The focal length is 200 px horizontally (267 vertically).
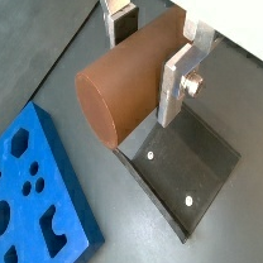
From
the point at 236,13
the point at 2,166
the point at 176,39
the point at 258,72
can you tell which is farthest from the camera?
the point at 2,166

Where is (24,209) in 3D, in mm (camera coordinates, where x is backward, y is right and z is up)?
(-312, -170, -93)

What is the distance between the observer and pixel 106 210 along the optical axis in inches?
12.67

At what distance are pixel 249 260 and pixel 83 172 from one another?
26.4cm

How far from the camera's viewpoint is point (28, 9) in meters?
0.395

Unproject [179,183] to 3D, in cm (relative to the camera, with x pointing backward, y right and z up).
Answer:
(-28.9, 6.9, -5.7)

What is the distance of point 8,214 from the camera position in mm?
358

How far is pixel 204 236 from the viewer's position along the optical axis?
269mm

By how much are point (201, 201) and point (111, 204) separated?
138 millimetres

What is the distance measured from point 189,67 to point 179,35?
3.8 cm

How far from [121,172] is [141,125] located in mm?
67

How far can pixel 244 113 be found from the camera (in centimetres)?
29.0

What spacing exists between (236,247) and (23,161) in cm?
34.0

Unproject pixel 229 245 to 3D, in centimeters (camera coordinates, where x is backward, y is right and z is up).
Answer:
(-25.7, 12.8, -11.2)

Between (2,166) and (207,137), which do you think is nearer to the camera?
(207,137)

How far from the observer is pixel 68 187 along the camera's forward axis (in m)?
0.306

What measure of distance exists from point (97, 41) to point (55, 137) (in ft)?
0.570

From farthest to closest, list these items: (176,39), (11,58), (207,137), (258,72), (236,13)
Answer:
(11,58) → (258,72) → (207,137) → (176,39) → (236,13)

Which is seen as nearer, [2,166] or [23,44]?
[2,166]

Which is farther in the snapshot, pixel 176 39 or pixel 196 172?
pixel 196 172

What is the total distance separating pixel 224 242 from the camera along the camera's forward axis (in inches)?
10.24

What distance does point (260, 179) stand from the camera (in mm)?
264

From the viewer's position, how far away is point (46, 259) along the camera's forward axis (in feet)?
0.919
